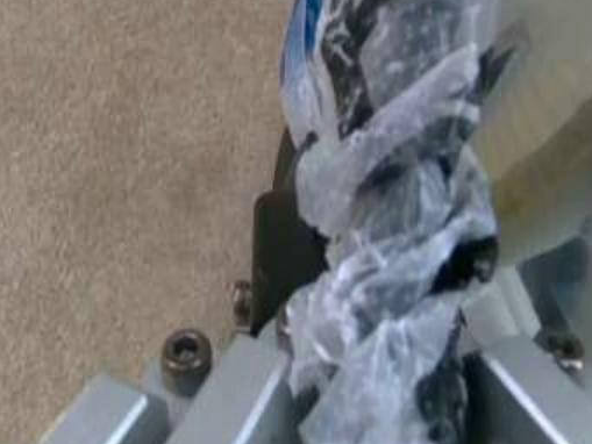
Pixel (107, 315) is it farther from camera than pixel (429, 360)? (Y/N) Y.
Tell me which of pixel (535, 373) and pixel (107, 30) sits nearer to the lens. Comparing pixel (535, 373) and pixel (107, 30), the smaller distance from the camera belongs to pixel (535, 373).
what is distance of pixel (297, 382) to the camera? Measured from the camera, pixel (297, 382) is 8.9cm away.
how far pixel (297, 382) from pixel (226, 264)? The actual distance between pixel (297, 382) and pixel (226, 264) is close to 27.7cm.
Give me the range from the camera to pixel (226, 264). The depth at pixel (226, 264) is 36.2cm.
